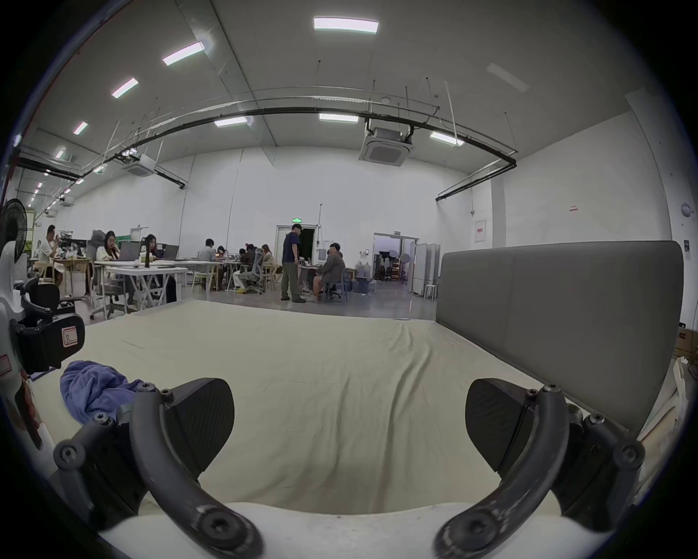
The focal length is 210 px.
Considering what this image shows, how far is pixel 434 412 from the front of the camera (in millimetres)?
435

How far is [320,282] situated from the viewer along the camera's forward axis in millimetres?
4263

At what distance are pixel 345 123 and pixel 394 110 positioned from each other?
1.79 metres

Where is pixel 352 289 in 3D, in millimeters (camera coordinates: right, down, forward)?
(111, 315, 6488)

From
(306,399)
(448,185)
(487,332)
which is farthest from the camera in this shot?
(448,185)

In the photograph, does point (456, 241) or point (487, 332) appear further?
point (456, 241)

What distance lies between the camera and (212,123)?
461.1cm

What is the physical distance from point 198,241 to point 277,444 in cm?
884.1

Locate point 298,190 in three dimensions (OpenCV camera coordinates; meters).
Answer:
(-1.829, -3.231, 6.940)

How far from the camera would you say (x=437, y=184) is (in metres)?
7.28

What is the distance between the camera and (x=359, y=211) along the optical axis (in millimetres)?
7171

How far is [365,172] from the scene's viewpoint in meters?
7.07

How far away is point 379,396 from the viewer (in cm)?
51.4

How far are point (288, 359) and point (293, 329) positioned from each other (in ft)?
1.17

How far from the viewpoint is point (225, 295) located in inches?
162.53

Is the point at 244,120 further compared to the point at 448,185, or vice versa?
the point at 448,185

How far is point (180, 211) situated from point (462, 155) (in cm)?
1142.6

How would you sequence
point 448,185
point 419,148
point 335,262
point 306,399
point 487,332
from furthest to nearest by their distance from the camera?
1. point 448,185
2. point 419,148
3. point 335,262
4. point 487,332
5. point 306,399

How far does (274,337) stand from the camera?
35.05 inches

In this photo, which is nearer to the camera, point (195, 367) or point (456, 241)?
point (195, 367)

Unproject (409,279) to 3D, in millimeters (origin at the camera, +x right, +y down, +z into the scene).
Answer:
(2321, -6, 7699)

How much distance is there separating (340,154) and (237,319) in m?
7.71

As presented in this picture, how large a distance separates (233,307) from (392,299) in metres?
4.94
